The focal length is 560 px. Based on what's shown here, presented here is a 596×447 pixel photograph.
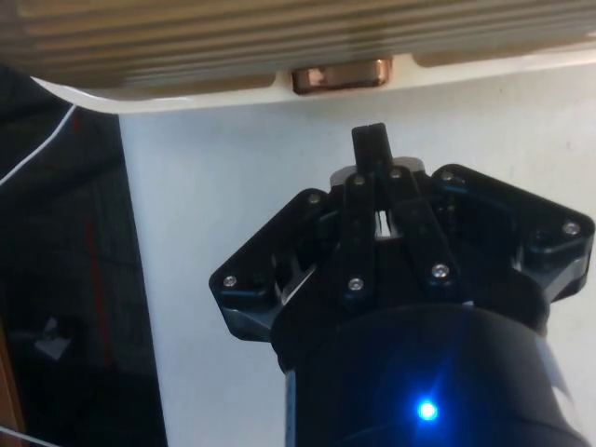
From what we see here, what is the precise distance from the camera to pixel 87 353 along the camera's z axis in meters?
1.644

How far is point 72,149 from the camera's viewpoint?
1.353m

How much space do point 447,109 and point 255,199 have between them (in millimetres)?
156

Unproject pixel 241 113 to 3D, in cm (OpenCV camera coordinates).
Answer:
(-4.2, -8.8, 41.5)

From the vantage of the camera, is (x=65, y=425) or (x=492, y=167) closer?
(x=492, y=167)

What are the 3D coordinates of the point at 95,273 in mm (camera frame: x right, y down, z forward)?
(-547, 106, 1525)

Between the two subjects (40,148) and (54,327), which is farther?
(54,327)

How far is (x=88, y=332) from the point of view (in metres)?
1.614

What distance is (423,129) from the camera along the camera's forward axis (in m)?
0.393

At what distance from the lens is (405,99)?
1.273ft

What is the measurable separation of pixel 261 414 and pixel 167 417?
0.096m

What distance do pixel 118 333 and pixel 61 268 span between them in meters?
0.236

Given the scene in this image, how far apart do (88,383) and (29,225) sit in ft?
1.654

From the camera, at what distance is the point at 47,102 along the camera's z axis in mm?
1230

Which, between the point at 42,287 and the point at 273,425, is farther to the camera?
the point at 42,287

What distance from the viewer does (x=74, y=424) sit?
1.766 metres

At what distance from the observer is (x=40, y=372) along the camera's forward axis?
171.0cm

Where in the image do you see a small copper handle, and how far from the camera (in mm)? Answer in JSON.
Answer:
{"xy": [341, 76], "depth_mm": 238}
